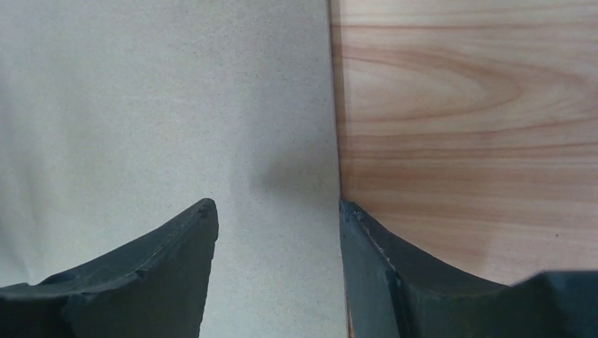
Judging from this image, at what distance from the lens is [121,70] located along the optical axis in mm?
181

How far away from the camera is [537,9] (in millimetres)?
108

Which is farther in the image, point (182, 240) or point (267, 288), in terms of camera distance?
point (267, 288)

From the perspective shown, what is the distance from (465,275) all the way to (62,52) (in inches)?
8.41

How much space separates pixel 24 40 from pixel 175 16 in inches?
4.31

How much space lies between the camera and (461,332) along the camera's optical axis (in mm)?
51

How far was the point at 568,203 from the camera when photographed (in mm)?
120

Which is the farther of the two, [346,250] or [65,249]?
[65,249]

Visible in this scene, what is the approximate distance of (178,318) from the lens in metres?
0.101

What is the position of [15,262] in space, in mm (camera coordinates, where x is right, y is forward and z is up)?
(-218, 287, -72)

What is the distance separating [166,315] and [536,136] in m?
0.119

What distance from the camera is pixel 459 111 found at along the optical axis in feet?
0.410

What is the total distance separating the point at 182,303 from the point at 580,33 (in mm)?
134

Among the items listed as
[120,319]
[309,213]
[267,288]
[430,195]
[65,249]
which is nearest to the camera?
[120,319]

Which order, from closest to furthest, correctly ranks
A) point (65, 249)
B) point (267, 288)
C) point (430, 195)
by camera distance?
1. point (430, 195)
2. point (267, 288)
3. point (65, 249)

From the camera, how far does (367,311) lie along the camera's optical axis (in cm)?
10.4

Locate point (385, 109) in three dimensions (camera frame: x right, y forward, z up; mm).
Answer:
(31, 135, 21)

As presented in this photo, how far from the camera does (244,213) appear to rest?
0.176 meters

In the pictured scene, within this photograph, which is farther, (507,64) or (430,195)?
(430,195)

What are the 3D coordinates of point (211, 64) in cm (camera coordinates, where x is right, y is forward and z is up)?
(-3.7, 15.9, 4.4)

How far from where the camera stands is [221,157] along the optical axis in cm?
17.2

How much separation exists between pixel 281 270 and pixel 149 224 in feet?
0.267

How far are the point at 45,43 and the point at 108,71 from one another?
0.047 meters
